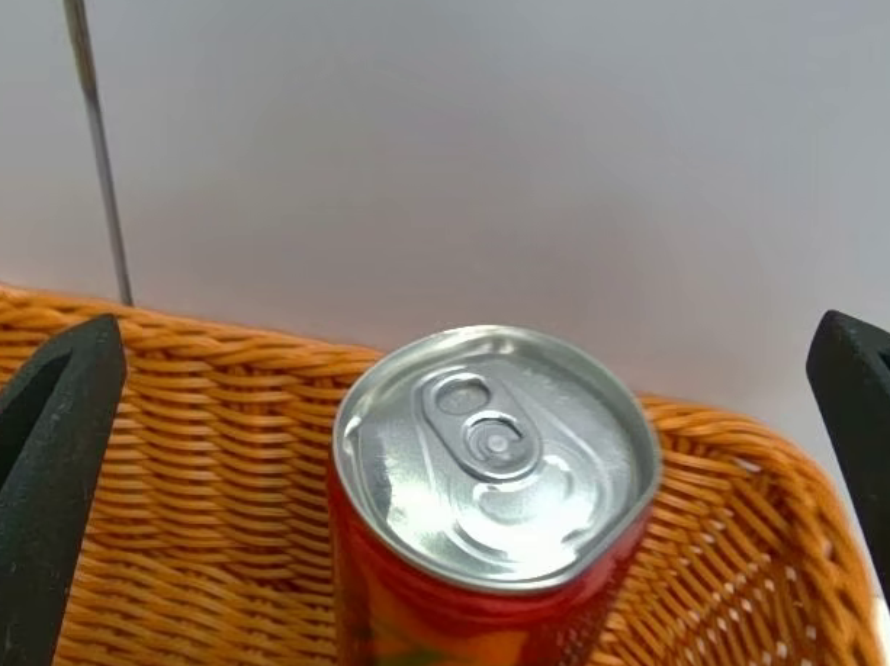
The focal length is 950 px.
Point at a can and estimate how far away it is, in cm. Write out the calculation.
Location: (494, 449)
Endpoints: (330, 520), (597, 635)
Apparent size = sqrt((597 - 330)^2 + (635 - 520)^2) = 291 px
Physical size ≈ 5.4 cm
Distance = focal length * physical size / apparent size = 950 * 5.4 / 291 = 17.6 cm
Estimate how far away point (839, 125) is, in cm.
20.7
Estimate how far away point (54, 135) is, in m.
0.244
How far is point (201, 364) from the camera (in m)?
0.281
